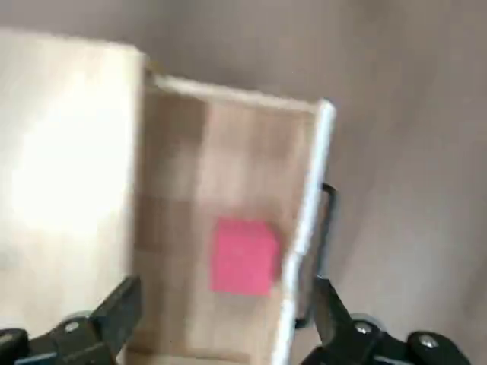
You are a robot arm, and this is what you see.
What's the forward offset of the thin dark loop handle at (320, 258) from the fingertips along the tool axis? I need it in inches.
11
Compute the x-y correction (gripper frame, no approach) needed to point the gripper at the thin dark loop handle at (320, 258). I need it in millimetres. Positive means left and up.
(-119, -96)
